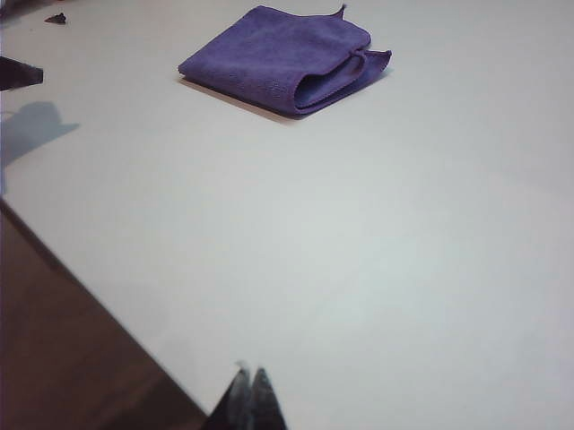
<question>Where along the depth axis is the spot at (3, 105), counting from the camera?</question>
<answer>437 mm</answer>
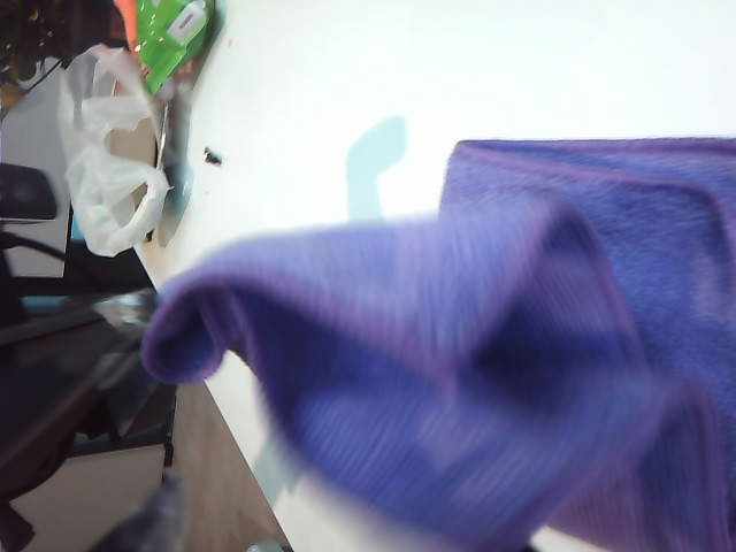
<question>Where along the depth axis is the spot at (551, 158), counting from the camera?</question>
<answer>196 mm</answer>
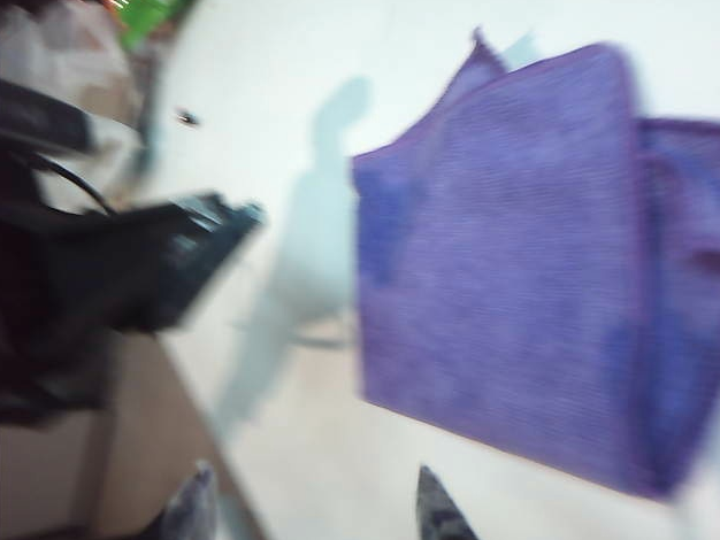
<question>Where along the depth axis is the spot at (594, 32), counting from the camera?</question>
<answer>205 mm</answer>
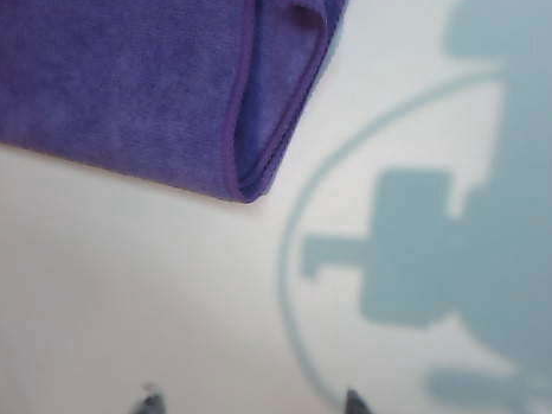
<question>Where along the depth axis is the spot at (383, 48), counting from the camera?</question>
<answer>217 mm</answer>
